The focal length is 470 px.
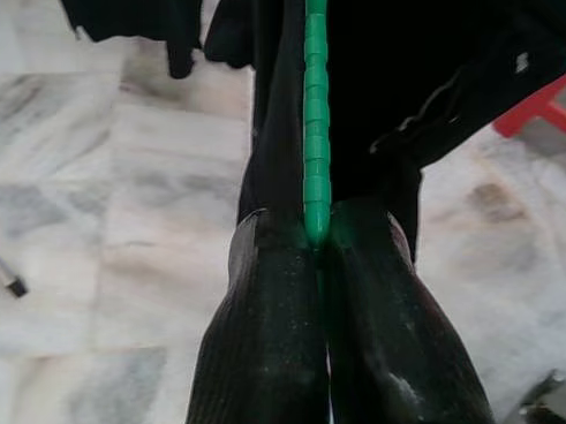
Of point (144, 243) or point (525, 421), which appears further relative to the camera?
point (144, 243)

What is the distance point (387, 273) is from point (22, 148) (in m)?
1.12

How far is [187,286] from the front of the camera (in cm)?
88.8

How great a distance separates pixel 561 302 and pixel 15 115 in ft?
4.04

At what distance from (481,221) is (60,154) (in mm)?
914

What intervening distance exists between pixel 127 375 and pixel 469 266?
0.68 meters

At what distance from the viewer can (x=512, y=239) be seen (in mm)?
962

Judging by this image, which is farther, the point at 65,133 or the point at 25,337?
the point at 65,133

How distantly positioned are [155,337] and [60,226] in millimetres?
304

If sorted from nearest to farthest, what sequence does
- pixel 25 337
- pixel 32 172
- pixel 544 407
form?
pixel 544 407
pixel 25 337
pixel 32 172

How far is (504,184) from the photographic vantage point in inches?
40.19

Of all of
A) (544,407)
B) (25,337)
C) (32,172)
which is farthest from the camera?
(32,172)

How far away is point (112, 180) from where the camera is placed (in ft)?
3.21

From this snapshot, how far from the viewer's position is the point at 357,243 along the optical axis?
0.238ft

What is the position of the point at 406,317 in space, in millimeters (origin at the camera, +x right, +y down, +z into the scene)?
(16, 14, 60)

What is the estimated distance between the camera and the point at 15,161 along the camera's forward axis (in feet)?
3.25

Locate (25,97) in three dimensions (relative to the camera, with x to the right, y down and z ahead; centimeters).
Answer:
(-60.1, -26.9, 107.0)

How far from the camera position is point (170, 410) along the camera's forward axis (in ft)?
2.60

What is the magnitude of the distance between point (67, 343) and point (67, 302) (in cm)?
7.7

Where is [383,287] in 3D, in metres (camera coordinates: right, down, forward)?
(0.014, 0.010, 0.064)

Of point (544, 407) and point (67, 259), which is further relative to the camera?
point (67, 259)

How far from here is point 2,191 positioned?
0.96m

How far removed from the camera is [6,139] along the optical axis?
1.02 metres
